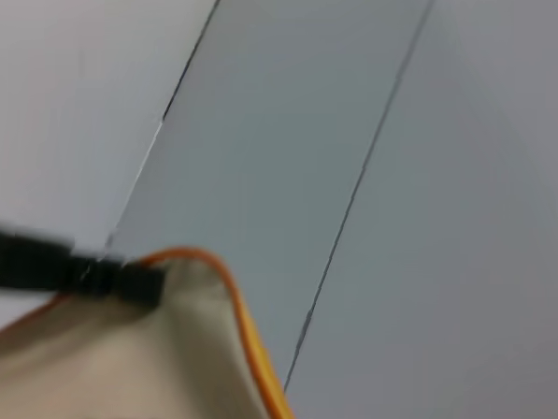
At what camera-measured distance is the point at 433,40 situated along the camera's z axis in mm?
680

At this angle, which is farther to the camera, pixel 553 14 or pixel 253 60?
pixel 253 60

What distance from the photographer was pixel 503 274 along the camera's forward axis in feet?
1.880

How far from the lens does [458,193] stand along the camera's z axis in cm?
61.7

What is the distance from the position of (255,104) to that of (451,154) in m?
0.306

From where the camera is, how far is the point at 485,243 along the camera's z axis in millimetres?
590

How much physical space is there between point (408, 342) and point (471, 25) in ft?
1.211

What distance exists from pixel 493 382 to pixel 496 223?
6.28 inches

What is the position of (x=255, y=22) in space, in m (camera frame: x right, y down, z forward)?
(-0.035, -0.280, 0.858)

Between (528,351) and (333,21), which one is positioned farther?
(333,21)

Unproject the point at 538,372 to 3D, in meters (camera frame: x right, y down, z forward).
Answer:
(0.247, 0.155, 0.537)

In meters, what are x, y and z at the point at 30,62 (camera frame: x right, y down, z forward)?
(-0.323, -0.192, 0.753)

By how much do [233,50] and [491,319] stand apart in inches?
21.39

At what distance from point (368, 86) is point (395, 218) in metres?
0.180

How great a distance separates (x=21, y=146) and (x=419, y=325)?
1.853 feet

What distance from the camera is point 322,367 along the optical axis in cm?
65.6

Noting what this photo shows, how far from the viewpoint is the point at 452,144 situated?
634mm

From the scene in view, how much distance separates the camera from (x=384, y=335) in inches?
24.60

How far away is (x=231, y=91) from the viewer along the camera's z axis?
850mm

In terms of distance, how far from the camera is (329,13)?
0.785m

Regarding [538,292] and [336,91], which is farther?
[336,91]
